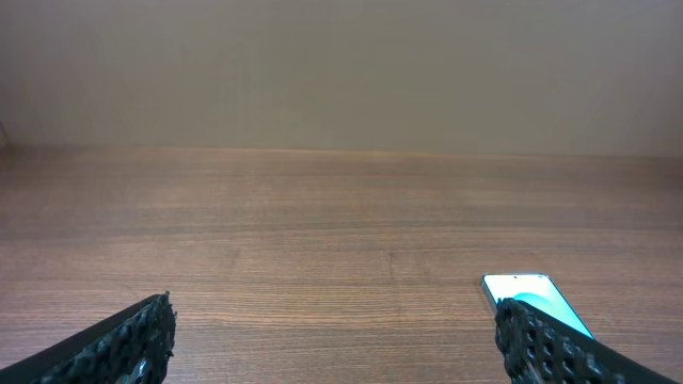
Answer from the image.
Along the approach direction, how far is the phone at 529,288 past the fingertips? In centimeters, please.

About 19.0 cm along the axis.

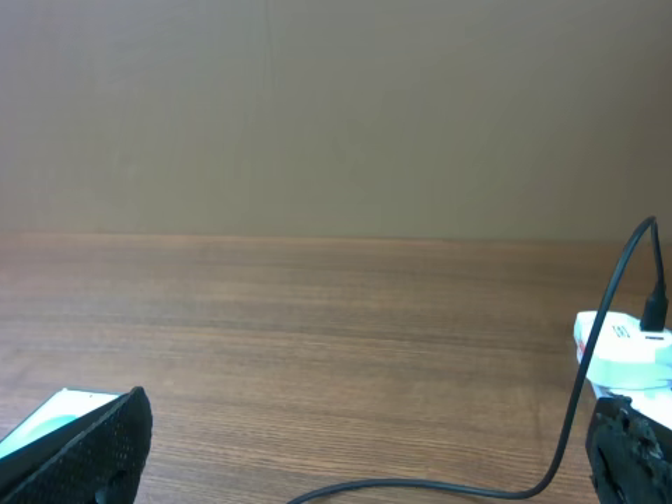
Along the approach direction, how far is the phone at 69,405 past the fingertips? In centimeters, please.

About 20.1 cm along the axis.

